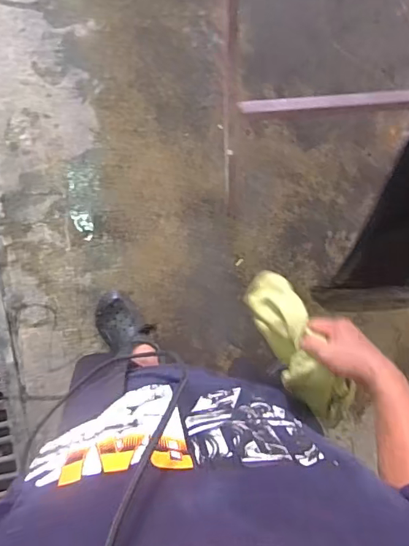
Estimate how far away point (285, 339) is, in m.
0.70
